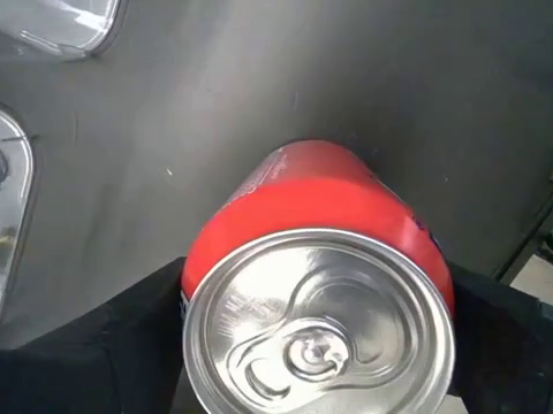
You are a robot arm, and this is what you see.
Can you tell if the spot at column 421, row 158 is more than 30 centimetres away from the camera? No
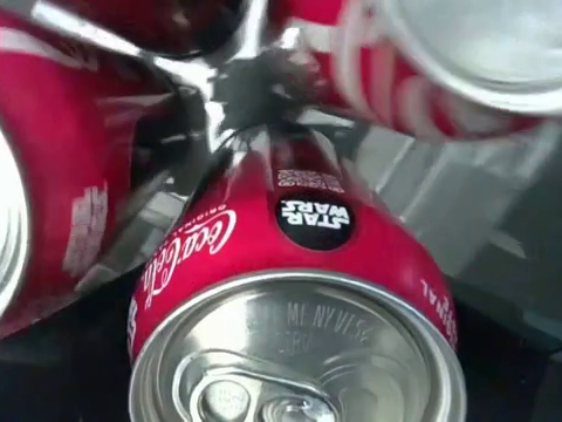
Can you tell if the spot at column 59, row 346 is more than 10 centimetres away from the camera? No
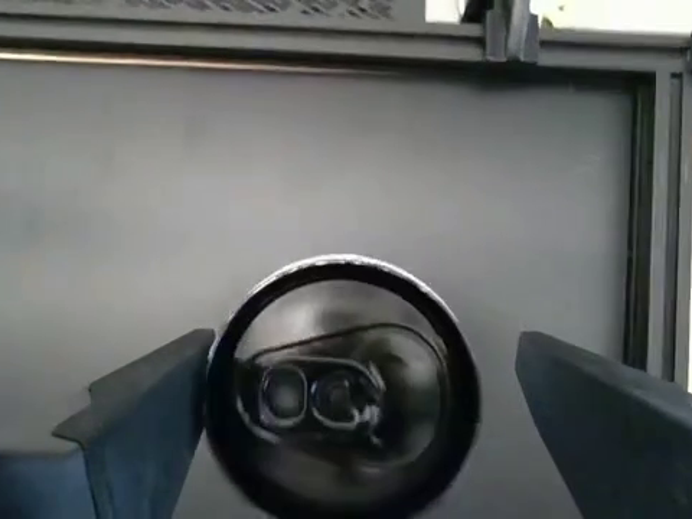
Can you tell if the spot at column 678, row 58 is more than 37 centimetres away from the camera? No
